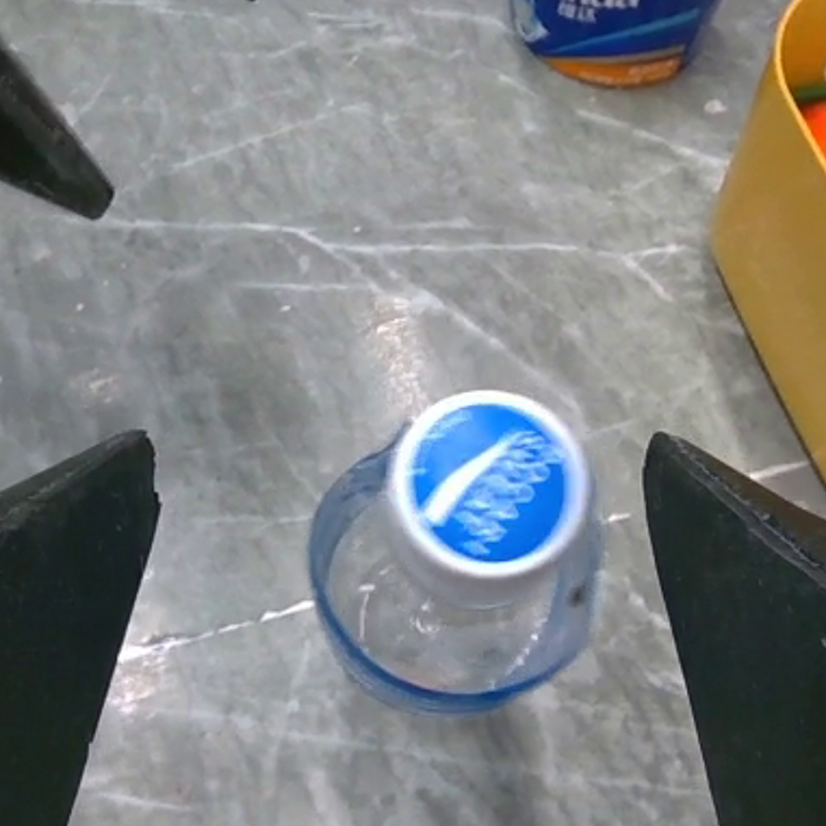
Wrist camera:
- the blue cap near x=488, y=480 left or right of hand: right
